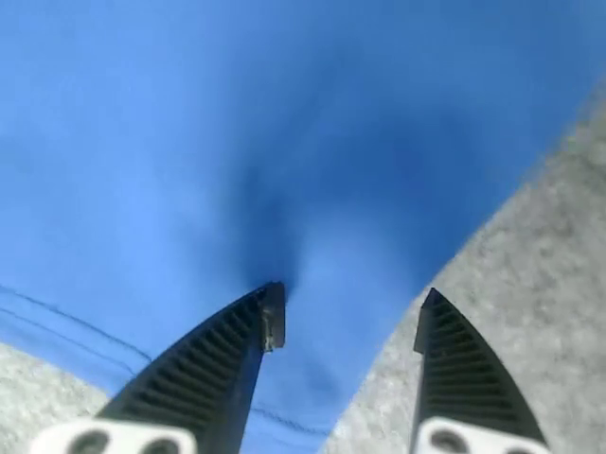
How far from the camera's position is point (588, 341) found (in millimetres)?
143

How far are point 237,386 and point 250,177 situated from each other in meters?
0.063

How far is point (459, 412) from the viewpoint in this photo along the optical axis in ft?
0.269

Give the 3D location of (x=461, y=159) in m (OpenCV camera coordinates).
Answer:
(0.043, -0.020, 0.125)

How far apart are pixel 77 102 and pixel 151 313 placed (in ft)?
0.241

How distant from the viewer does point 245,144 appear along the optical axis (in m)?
0.129

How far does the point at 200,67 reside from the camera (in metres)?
0.122

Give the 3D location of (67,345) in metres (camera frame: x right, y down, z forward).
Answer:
(-0.093, 0.045, 0.162)

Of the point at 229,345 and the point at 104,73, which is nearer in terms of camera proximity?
the point at 229,345

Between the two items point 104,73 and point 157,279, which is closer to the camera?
point 104,73

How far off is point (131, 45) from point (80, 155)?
1.50 inches

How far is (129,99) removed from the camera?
127 mm

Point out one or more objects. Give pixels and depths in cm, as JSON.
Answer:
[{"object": "folded blue shirt", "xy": [236, 142], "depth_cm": 12.9}]

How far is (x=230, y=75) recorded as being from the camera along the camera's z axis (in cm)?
12.2

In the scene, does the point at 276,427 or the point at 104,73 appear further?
the point at 276,427

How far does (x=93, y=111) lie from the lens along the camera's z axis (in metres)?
0.129

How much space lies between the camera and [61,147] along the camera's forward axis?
134 millimetres

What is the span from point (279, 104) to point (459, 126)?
52 mm
